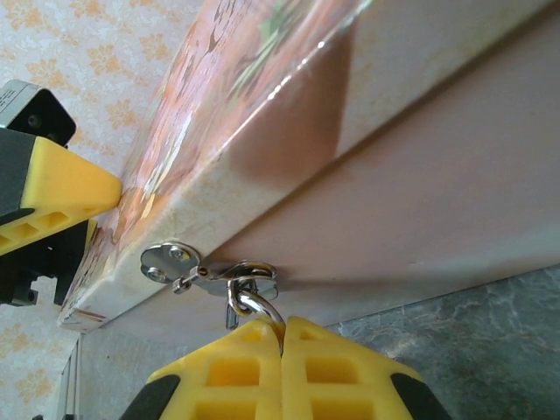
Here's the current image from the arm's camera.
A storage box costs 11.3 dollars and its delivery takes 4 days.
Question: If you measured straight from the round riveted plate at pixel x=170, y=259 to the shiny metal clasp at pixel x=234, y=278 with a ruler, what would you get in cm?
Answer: About 1.7 centimetres apart.

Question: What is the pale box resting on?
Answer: The box is on a grey marbled surface.

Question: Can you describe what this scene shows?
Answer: A pale box with a glossy, colourful top sits on a grey marbled surface, with a shiny metal clasp on its side. Yellow gripper fingers reach in at the bottom near a metal ring on the clasp, and another yellow and black device is at the left. Behind it is a pale background with an orange floral pattern.

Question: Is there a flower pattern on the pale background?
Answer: Yes, it has an orange flower pattern.

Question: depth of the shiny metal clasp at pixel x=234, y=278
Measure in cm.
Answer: 8.9 centimetres or so.

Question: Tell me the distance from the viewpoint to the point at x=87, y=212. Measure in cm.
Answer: 15.0 centimetres.

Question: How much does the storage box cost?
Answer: 11.3 dollars

